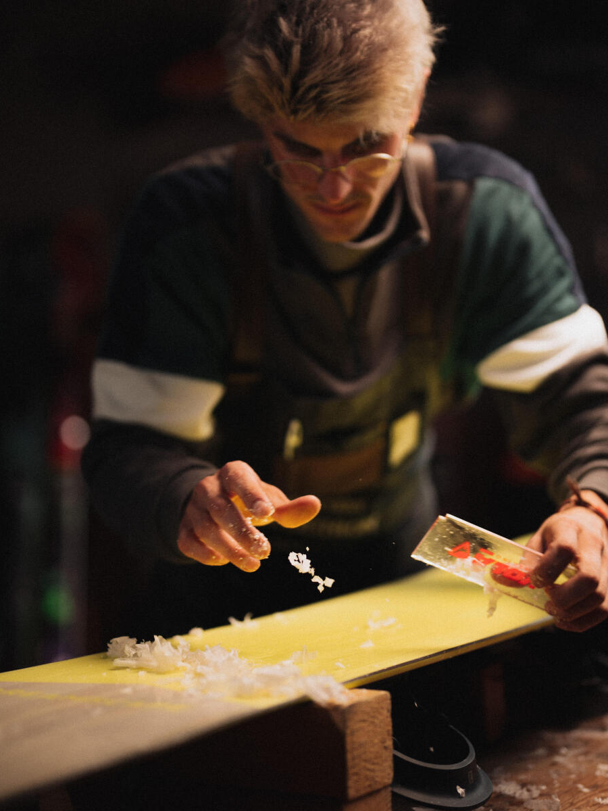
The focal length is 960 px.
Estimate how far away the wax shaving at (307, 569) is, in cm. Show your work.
Opposite edges: (292, 552), (328, 587)
Real size: about 7.0 cm
Size in pixels = sqrt((328 - 292)^2 + (587 - 552)^2) = 50 px
Depth = focal length * real size / size in pixels = 960 * 7.0 / 50 = 134.4 cm
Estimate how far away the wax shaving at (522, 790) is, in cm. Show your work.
Opposite edges: (494, 786), (539, 794)
Real size: about 5.7 cm
Size in pixels = sqrt((539 - 494)^2 + (794 - 786)^2) = 46 px
Depth = focal length * real size / size in pixels = 960 * 5.7 / 46 = 119.0 cm
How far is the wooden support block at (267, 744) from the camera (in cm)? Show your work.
Opposite edges: (169, 766), (391, 720)
Real size: about 23.0 cm
Size in pixels = sqrt((391 - 169)^2 + (766 - 720)^2) = 227 px
Depth = focal length * real size / size in pixels = 960 * 23.0 / 227 = 97.3 cm
